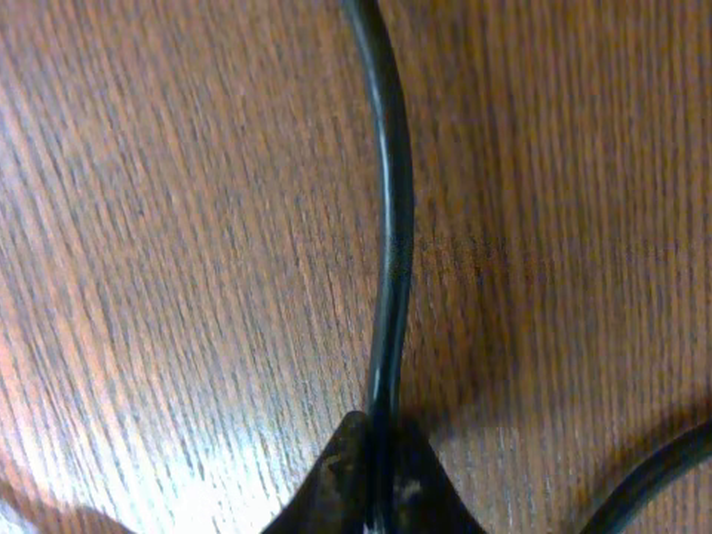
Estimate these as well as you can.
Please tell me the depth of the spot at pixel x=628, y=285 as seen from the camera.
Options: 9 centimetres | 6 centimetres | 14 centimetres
9 centimetres
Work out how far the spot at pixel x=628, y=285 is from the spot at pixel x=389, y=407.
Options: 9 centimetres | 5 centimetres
5 centimetres
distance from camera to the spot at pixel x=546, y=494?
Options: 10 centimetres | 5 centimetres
10 centimetres
